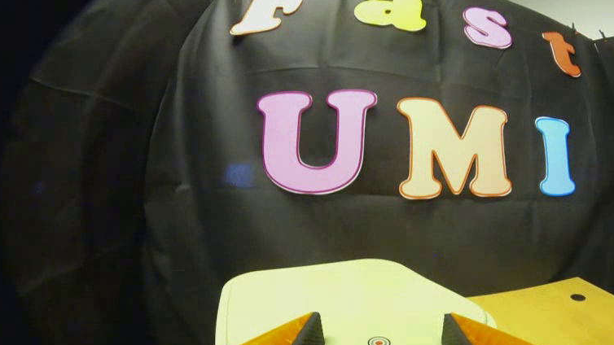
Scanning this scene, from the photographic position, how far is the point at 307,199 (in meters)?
0.65

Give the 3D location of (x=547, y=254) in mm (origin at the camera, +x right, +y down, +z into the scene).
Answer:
(745, 281, 508)

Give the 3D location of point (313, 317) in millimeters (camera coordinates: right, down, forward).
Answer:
(-1, 95, 130)

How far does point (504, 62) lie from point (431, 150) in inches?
18.32

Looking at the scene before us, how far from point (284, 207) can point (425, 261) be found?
1.350ft

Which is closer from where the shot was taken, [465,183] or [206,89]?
[465,183]

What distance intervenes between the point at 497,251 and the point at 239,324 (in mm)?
726

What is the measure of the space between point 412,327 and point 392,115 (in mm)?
584

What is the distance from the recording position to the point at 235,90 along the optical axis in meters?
0.68

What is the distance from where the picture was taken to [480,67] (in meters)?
0.60

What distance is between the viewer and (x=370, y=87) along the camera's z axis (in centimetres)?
62.9

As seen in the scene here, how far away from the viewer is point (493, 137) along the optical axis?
1.891 feet

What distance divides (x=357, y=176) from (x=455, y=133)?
29.4cm

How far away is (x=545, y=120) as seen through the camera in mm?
537

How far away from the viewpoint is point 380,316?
14.8 cm

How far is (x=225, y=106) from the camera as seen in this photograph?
68.3cm

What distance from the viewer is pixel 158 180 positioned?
0.71 m

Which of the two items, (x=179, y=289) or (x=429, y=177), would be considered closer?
(x=429, y=177)

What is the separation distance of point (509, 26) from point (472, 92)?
1.435ft

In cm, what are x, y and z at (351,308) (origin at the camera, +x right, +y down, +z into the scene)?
(2.8, 11.4, 16.5)

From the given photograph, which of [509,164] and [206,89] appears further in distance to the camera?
[206,89]
